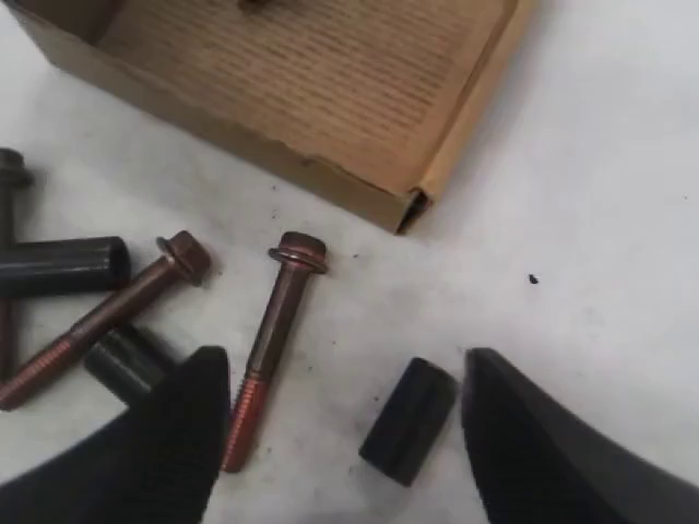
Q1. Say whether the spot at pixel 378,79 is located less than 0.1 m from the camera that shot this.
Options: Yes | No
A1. No

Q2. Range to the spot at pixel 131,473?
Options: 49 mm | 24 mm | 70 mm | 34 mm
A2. 70 mm

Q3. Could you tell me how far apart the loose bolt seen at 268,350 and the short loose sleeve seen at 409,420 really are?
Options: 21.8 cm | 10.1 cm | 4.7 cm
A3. 4.7 cm

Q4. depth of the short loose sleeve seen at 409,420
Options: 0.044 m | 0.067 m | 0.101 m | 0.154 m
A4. 0.154 m

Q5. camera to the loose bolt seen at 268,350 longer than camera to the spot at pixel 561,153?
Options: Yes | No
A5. No

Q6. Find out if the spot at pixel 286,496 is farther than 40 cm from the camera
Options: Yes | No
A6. No

